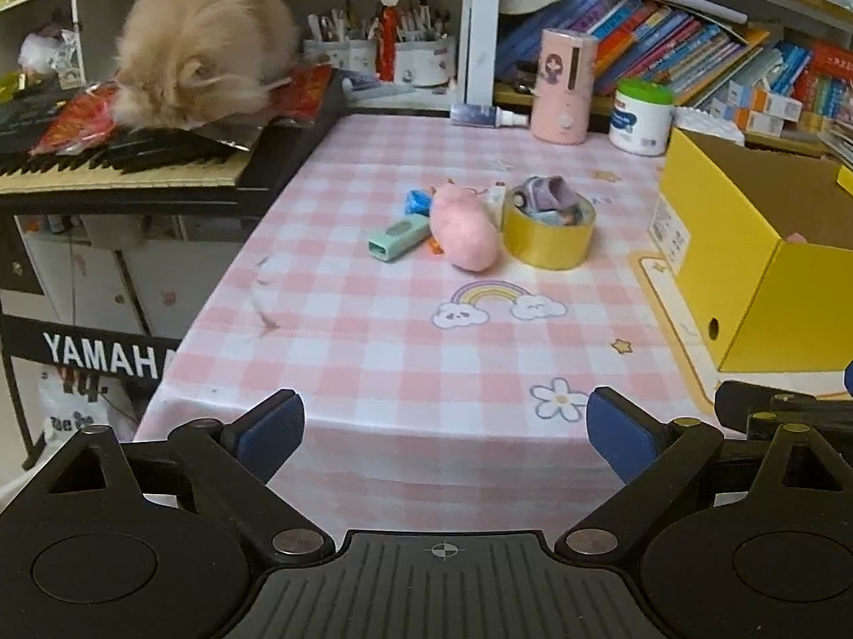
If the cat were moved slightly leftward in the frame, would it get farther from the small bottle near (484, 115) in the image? yes
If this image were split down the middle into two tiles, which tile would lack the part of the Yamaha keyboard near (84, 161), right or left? right
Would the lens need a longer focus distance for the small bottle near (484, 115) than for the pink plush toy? yes
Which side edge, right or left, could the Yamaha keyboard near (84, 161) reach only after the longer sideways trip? right
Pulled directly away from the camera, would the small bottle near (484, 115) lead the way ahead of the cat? yes
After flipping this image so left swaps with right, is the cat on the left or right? right
